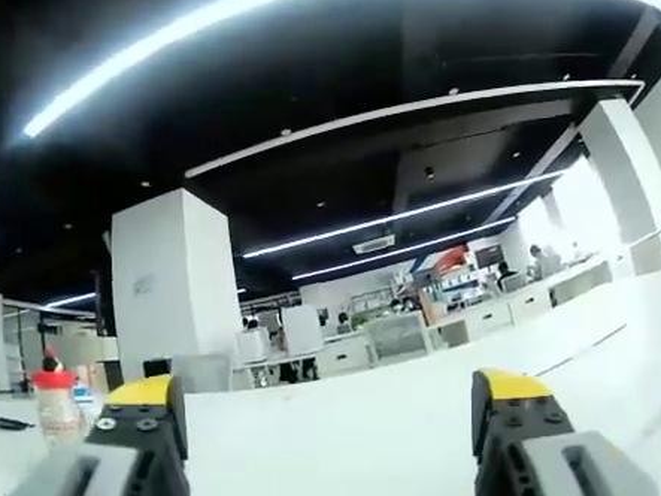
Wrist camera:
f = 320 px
- So how far away from us is the spot at (x=336, y=108) in this picture? Reply in plain English.
- 2.69 m or so.
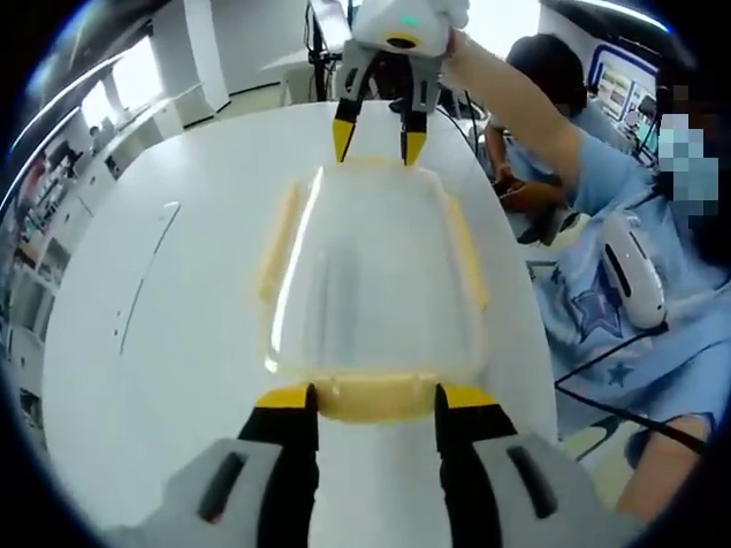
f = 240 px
- So how far away from us is the spot at (x=357, y=451) in this picture? Reply in plain English.
- 0.17 m or so.
